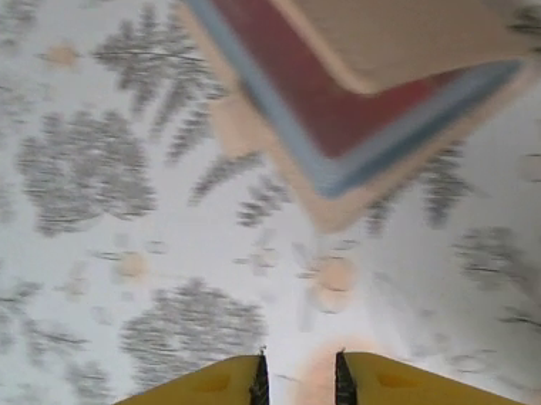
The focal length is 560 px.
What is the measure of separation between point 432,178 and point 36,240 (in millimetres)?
163

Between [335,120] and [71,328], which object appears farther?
[71,328]

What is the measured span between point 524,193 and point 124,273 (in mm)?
142

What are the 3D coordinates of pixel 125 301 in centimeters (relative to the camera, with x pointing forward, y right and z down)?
(21.1, -5.3, 3.7)

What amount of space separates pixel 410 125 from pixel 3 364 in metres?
0.193

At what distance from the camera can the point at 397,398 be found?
7.3cm

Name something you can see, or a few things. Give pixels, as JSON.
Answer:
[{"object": "card holder", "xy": [363, 40]}]

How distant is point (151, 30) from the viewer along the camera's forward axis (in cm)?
21.8

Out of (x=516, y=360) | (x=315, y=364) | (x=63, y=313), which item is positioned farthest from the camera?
(x=63, y=313)

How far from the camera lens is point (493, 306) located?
0.503 feet

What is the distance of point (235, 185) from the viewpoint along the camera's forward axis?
0.194 metres

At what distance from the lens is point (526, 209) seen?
5.96 inches

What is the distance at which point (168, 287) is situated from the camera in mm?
203

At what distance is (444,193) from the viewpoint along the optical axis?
0.531 feet

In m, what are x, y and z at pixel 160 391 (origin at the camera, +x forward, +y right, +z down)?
(0.079, -0.015, 0.026)

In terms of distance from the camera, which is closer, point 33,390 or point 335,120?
point 335,120

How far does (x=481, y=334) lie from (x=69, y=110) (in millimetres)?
180

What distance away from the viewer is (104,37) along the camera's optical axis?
229 mm
